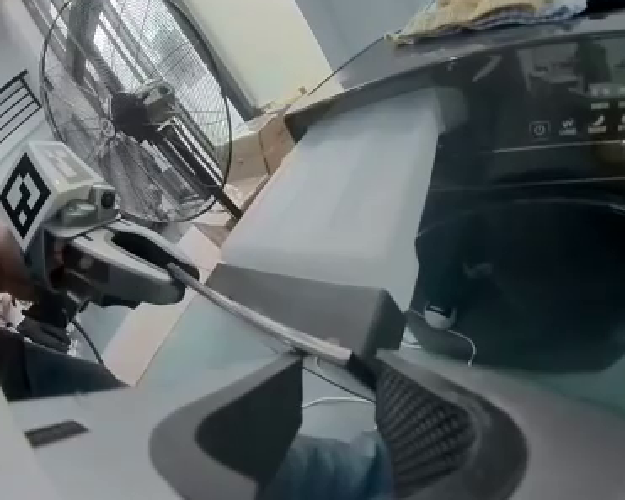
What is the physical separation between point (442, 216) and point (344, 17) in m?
0.91

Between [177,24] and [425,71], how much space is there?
6.808 ft

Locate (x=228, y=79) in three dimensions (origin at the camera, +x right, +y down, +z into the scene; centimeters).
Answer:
(-61.8, -118.1, 153.3)

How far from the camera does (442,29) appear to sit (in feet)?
0.71

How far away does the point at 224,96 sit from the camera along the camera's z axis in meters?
1.67

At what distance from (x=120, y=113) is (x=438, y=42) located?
85.7 centimetres

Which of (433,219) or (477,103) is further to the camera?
(433,219)

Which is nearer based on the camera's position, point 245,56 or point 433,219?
point 433,219

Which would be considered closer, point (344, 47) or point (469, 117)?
point (469, 117)

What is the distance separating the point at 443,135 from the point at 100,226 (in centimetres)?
35.1

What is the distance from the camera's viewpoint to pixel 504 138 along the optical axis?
184mm

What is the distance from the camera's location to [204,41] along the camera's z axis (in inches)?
52.38

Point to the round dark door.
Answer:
[556,271]

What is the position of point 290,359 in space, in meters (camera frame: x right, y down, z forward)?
(-0.009, 0.046, 0.103)

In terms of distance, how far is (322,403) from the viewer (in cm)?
88.4

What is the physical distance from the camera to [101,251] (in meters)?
0.18

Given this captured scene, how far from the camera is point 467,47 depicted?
0.526 feet

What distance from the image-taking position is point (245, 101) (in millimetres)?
1639
